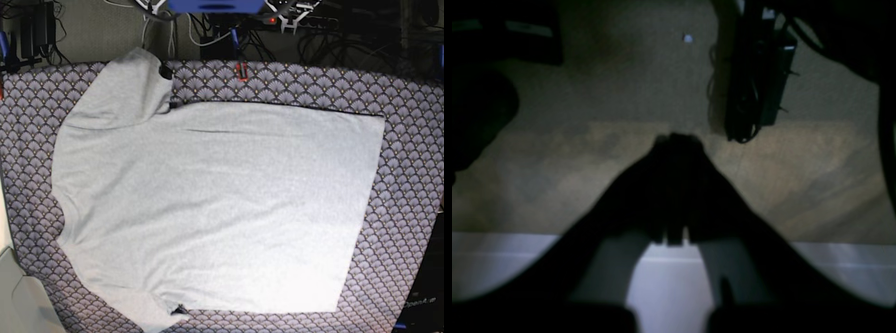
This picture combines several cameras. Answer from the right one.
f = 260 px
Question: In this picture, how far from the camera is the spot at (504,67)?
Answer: 63.8 centimeters

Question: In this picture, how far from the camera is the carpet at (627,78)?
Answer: 65.1 centimeters

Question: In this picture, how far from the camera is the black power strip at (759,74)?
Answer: 56.9 centimeters

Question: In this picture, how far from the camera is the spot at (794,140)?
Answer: 77.5 centimeters

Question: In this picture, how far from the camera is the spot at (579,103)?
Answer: 69.7 centimeters

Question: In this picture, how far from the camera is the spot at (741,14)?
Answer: 53.7 centimeters

